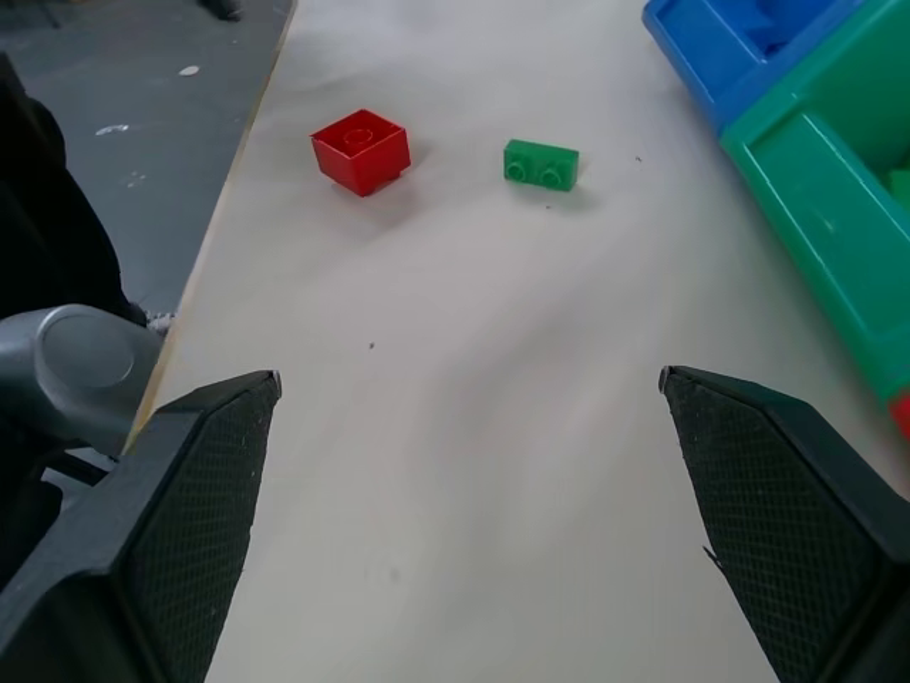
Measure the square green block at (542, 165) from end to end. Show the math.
Actual size: about 3.2 cm
Endpoints: (505, 158), (576, 172)
Size in pixels = sqrt((576 - 505)^2 + (172 - 158)^2) = 72 px
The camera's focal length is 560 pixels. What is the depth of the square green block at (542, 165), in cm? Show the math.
Depth = focal length * actual size / size in pixels = 560 * 3.2 / 72 = 24.9 cm
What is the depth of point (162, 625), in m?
0.060
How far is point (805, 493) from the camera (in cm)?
6.5
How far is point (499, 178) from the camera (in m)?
0.271
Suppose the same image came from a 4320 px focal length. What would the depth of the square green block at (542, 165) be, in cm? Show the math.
Depth = focal length * actual size / size in pixels = 4320 * 3.2 / 72 = 192.0 cm
